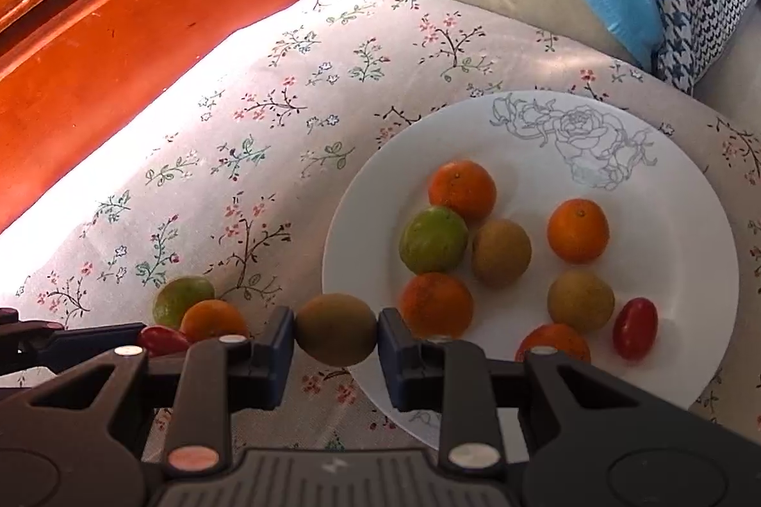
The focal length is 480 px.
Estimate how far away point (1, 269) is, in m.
0.323
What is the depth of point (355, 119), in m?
0.307
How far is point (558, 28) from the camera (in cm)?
29.3
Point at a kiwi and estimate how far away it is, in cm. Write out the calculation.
Pixel: (337, 330)
Edge pixels: (335, 293), (335, 367)
Size in pixels = 367 − 293 = 74 px
Actual size ≈ 2.1 cm
Depth = focal length × actual size ÷ size in pixels = 480 × 2.1 ÷ 74 = 13.6 cm
